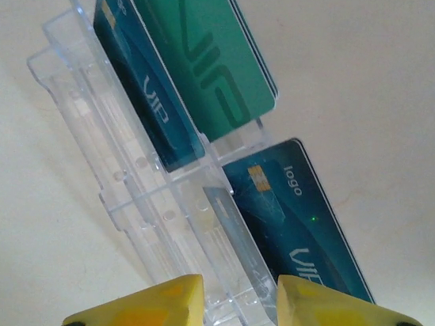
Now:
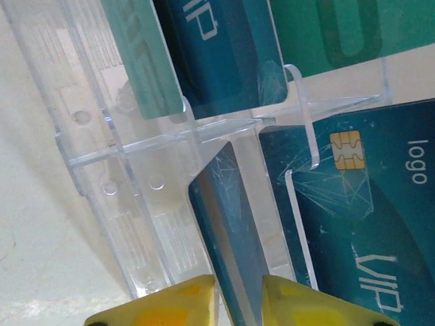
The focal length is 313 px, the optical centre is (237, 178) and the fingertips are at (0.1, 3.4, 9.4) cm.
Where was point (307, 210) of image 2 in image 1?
[253, 222]
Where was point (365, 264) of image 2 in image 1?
[295, 257]
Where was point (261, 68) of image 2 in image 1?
[190, 137]
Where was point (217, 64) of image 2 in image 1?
[173, 136]
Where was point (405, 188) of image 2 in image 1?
[294, 199]
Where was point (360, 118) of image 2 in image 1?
[257, 157]
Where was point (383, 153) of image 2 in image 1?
[275, 178]
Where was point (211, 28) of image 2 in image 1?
[165, 116]
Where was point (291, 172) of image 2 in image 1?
[233, 198]
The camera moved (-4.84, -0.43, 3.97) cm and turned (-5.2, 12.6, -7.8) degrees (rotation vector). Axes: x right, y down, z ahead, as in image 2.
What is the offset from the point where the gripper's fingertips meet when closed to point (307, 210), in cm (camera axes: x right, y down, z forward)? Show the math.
Match in image 1: (253, 222)
Lens distortion: small
With the camera's turn undone = (253, 222) rotated by (5.2, -12.6, 7.8) degrees = (180, 191)
Shift in x = 180 - 307 = -127 px
Pixels from centre = 180 - 237 = -57 px
Depth = (focal length * move right - pixels from centre * move ahead) / shift = (313 * (-4.84) - (-57) * 3.97) / (-127) = (-1514.92 - (-226.29)) / (-127) = -1288.63 / (-127) = 10.1 cm
Right of the camera = (x - centre x) * depth / focal length = (307 - 237) * 10.1 / 313 = 2.3 cm
Down from the camera = (y - centre y) * depth / focal length = (210 - 178) * 10.1 / 313 = 1.0 cm
From the fingertips = (right, down, depth) - fingertips = (2.3, 1.0, 10.1) - (0.1, 3.4, 9.4) = (2.2, -2.4, 0.7) cm
Between the fingers? no
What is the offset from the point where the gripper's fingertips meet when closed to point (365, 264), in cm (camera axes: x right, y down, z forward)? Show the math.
Match in image 1: (295, 257)
Lens distortion: small
With the camera's turn undone = (295, 257) rotated by (5.2, -12.6, 7.8) degrees = (216, 229)
Shift in x = 216 - 365 = -149 px
Pixels from centre = 216 - 237 = -21 px
Depth = (focal length * move right - pixels from centre * move ahead) / shift = (313 * (-4.84) - (-21) * 3.97) / (-149) = (-1514.92 - (-83.37)) / (-149) = -1431.55 / (-149) = 9.6 cm
Right of the camera = (x - centre x) * depth / focal length = (365 - 237) * 9.6 / 313 = 3.9 cm
Down from the camera = (y - centre y) * depth / focal length = (264 - 178) * 9.6 / 313 = 2.6 cm
From the fingertips = (right, down, depth) - fingertips = (3.9, 2.6, 9.6) - (0.1, 3.4, 9.4) = (3.8, -0.8, 0.2) cm
Between the fingers? maybe
